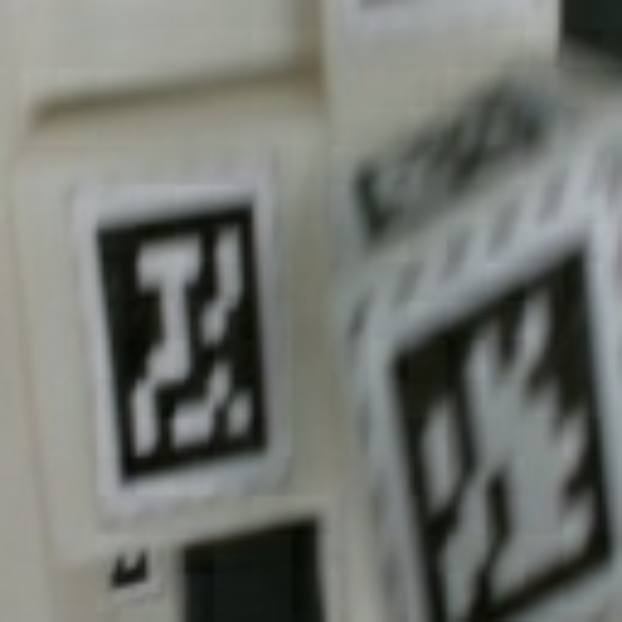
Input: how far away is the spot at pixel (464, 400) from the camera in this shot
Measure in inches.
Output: 3.1 in.
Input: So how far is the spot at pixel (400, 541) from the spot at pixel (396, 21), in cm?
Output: 4.1 cm.
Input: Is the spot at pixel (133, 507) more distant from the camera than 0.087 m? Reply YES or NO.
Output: YES.
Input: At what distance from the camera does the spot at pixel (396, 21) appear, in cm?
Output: 10.2 cm.
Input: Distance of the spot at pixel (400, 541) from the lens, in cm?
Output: 8.0 cm.
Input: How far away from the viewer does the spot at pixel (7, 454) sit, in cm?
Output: 11.0 cm.
